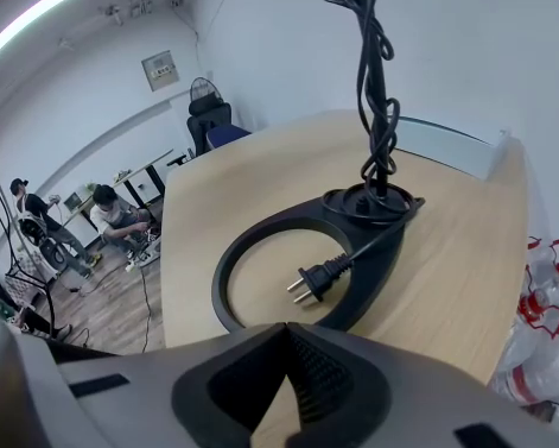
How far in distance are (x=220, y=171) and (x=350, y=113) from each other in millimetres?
720

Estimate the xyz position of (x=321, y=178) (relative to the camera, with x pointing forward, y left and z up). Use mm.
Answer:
(297, -70, 77)

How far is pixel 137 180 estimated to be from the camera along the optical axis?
257.2 cm

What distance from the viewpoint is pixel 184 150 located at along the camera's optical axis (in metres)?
2.780

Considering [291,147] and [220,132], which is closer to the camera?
[291,147]

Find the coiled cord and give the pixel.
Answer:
(375, 81)

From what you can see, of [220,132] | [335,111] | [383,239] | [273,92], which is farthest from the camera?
[273,92]

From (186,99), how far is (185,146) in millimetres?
777

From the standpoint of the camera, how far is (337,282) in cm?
14.1

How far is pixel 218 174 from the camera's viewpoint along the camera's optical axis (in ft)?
1.544

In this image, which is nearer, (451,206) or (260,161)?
(451,206)

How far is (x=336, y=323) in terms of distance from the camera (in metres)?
0.106

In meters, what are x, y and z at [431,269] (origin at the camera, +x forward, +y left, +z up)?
(0.123, -0.132, -0.037)

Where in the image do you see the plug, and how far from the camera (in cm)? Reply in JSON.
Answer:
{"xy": [313, 281], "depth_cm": 13.0}

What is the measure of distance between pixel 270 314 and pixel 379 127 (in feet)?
0.602

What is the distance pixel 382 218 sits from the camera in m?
0.150

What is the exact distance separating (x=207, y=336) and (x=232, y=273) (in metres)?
0.066

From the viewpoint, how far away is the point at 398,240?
139 mm

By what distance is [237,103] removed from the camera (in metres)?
2.111
